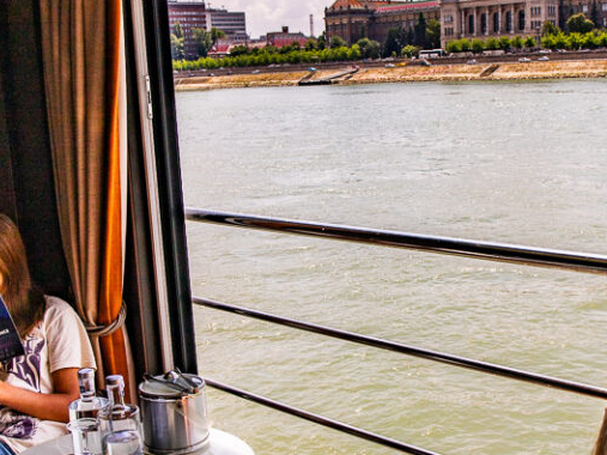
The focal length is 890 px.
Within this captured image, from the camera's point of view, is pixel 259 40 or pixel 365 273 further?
pixel 365 273

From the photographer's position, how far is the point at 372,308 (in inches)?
695

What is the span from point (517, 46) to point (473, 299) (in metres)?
14.2

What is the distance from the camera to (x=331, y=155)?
2142 centimetres

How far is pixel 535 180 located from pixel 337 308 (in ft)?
18.5

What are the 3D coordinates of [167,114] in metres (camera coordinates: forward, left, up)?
(2.49, 0.37, 0.31)

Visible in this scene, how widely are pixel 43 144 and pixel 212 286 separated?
1460cm

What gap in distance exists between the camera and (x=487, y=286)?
18095mm

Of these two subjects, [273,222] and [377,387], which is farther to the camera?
[377,387]

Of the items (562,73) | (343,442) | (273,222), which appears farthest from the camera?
(343,442)

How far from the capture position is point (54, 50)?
8.20ft

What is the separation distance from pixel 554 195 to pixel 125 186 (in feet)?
58.8

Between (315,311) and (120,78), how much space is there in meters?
15.2

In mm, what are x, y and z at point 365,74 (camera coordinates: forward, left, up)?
(4554, -312, 757)

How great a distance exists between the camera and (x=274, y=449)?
12549 mm

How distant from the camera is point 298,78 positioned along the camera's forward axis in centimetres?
475

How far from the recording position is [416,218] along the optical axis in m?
19.3

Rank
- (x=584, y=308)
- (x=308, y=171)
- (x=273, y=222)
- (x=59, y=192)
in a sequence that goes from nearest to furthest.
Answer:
(x=273, y=222) → (x=59, y=192) → (x=584, y=308) → (x=308, y=171)

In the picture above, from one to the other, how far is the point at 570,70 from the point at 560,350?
1330cm

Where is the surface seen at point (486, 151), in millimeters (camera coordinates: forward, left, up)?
(21151, -4296, 1759)

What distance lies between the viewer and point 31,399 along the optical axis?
212 cm

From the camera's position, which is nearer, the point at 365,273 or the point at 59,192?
the point at 59,192

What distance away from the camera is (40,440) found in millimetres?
2122
